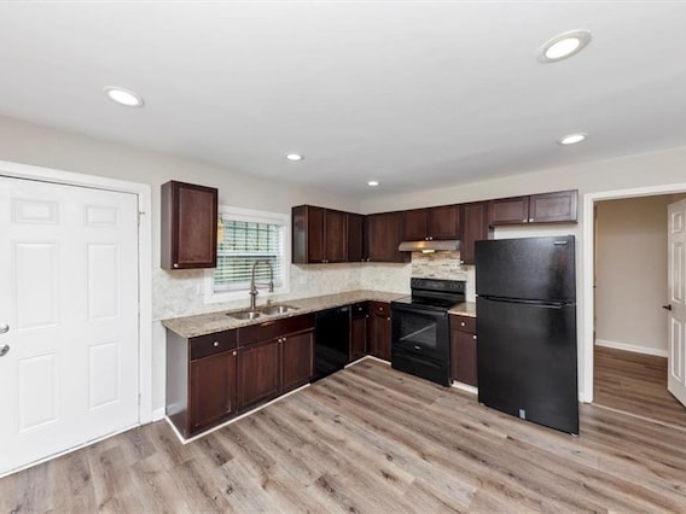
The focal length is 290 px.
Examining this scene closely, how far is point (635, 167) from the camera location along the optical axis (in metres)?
2.67

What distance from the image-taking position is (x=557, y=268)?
2.48 m

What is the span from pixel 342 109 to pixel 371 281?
3385 millimetres

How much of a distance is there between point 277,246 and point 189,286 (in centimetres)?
121

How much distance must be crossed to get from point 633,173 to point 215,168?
161 inches

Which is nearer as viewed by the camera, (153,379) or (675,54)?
(675,54)

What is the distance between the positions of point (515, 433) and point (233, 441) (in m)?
2.37

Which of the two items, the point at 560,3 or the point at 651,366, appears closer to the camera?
the point at 560,3

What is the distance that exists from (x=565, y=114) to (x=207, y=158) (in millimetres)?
2941

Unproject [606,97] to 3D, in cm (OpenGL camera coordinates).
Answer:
(155, 94, -169)

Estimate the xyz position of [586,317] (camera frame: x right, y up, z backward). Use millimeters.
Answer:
(2464, -618, -2904)

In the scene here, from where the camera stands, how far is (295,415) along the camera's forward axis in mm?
2738

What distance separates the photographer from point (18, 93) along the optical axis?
1693 millimetres

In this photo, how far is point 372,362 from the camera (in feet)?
13.3

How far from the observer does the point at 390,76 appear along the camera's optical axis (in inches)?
59.2

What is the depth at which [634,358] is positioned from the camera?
401cm

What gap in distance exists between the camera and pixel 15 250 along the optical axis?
6.62 feet

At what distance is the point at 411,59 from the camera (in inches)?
54.0

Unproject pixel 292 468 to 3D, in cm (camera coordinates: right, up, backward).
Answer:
(-36, -152, -207)

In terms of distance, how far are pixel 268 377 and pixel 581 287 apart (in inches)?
130

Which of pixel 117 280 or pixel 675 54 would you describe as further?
pixel 117 280

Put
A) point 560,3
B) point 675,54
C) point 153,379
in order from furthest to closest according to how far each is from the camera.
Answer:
point 153,379, point 675,54, point 560,3

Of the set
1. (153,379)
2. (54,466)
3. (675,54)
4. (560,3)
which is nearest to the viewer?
(560,3)
